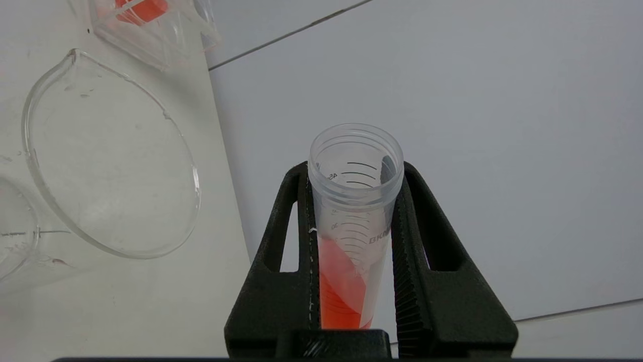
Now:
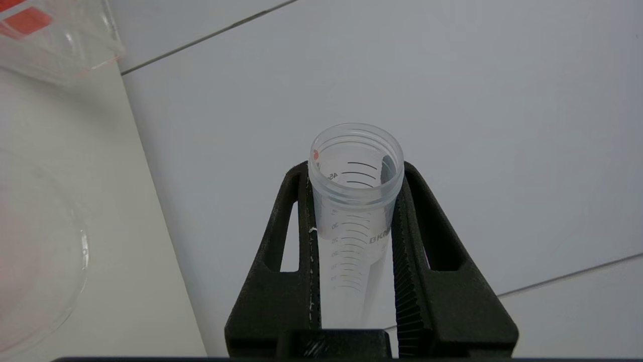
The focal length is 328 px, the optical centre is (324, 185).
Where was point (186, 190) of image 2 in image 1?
[257, 177]
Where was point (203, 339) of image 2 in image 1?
hidden
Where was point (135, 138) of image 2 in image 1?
[216, 125]
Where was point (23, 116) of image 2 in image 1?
[135, 93]
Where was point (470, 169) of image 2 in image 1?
[555, 167]
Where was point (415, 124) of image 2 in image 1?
[493, 120]
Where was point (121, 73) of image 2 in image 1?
[207, 69]
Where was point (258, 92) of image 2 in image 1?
[333, 86]
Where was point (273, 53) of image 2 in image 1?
[348, 49]
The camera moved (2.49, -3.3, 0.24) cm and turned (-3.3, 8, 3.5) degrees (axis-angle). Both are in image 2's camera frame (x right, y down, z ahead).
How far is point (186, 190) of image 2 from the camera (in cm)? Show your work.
Same point in image 1: (257, 177)
Lens distortion: small
With the camera's turn undone = (257, 177) rotated by (3.3, -8, -3.5) degrees = (206, 163)
Disparity in y = 163 - 190 = -27 px
Pixels from centre = 163 - 185 = -22 px
Depth = (focal length * move down - pixels from centre * move ahead) / disparity = (328 * (-3.3) - (-22) * 0.24) / (-27) = (-1082.4 - (-5.28)) / (-27) = -1077.12 / (-27) = 39.9 cm
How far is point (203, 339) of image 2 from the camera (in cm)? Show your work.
Same point in image 1: hidden, so can't triangulate
Estimated depth ~ 39.0 cm
